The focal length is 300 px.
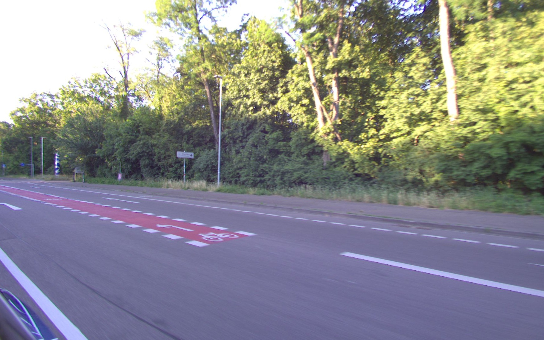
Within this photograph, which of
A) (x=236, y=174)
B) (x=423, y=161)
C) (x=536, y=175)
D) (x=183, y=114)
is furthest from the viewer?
(x=183, y=114)

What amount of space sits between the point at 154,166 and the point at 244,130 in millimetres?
12865

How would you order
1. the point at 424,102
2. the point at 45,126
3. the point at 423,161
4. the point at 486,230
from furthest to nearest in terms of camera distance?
the point at 45,126
the point at 424,102
the point at 423,161
the point at 486,230

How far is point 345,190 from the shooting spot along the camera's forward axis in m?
16.1

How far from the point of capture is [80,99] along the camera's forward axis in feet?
190

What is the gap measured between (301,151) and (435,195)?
7.95 m

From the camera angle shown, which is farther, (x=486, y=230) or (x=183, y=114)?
(x=183, y=114)

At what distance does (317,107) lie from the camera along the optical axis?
18883mm

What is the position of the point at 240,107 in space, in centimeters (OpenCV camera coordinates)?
(-269, -511, 2486)

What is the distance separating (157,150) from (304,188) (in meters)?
18.1

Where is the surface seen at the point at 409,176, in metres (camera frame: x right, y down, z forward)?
(6.69, 0.32, 14.71)

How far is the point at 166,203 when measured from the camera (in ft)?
51.3

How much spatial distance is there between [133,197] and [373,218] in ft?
51.4

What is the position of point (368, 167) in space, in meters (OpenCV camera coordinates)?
(5.20, -0.12, 16.26)

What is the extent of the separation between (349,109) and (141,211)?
14141 mm

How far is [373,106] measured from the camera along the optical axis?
66.7 feet

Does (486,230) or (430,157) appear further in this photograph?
(430,157)

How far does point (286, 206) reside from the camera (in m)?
13.7

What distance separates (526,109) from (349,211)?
8963 millimetres

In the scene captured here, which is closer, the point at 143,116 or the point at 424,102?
the point at 424,102

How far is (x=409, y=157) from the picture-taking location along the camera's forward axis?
16734 mm

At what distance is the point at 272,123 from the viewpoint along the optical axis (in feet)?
75.7

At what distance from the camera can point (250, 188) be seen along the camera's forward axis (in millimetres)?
20249
